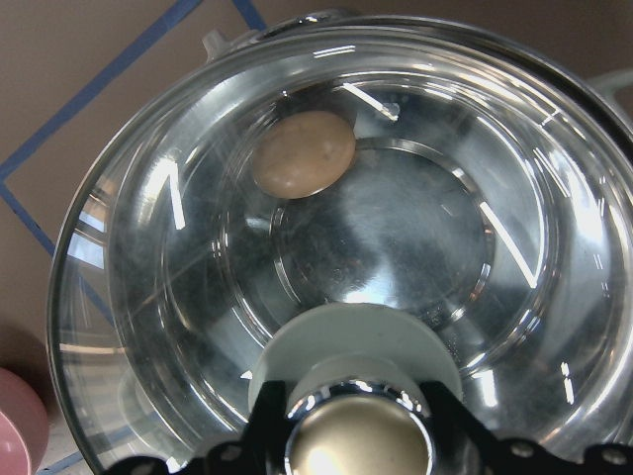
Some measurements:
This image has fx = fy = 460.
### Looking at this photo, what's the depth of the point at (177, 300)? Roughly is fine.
0.23 m

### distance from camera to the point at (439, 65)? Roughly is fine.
0.17 m

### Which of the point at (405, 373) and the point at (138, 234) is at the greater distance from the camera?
the point at (138, 234)

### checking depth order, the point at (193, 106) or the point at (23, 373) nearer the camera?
the point at (193, 106)

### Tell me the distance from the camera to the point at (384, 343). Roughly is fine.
0.15 m

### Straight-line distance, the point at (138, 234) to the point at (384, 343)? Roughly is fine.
0.12 m

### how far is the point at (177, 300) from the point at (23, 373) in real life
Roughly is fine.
0.30 m

